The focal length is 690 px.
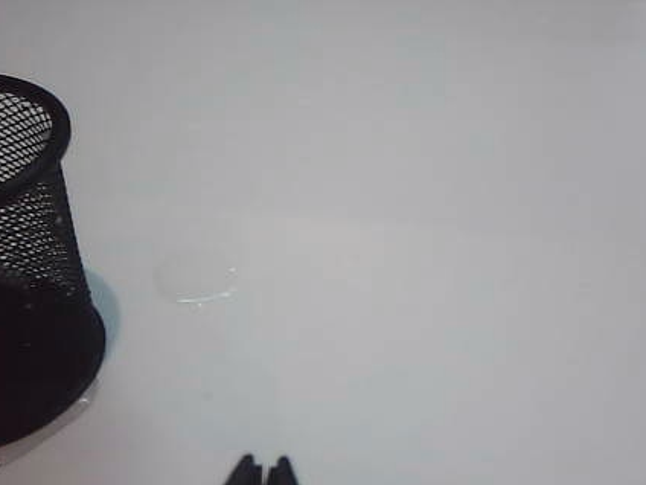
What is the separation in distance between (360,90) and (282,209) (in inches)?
5.49

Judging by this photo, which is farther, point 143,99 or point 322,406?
point 143,99

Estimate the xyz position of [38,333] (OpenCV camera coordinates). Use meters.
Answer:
(-0.095, 0.030, 0.236)

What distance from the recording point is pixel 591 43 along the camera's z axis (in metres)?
0.525

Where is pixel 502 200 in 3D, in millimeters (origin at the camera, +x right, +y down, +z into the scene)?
(93, -22, 360)

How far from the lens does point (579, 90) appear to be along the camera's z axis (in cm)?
46.1

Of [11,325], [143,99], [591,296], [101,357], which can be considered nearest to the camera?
[11,325]

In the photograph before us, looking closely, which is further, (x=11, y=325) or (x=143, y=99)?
(x=143, y=99)

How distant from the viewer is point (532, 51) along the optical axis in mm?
511

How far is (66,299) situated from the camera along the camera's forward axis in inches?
9.65

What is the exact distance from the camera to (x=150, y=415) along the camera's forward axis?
25.1 cm

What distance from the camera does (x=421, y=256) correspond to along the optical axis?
32.3 centimetres

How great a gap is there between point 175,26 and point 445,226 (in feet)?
0.961

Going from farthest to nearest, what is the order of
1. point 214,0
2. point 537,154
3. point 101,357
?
point 214,0
point 537,154
point 101,357

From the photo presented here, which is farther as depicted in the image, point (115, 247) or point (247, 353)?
point (115, 247)

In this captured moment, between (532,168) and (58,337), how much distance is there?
0.859 ft

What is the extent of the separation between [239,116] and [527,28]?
26.2 centimetres

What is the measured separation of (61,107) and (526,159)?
0.862 ft

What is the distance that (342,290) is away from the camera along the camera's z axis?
303 millimetres

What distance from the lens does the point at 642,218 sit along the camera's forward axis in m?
0.352

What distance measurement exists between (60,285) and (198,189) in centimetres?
13.0

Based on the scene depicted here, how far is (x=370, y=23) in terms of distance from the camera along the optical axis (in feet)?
1.771

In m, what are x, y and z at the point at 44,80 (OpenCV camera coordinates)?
(-0.179, -0.105, 0.447)
